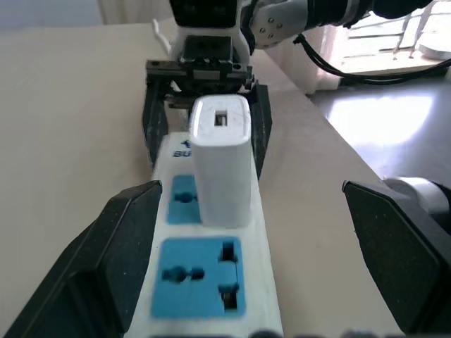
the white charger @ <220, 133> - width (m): 0.024
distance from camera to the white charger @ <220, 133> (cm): 11.1
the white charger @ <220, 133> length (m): 0.062
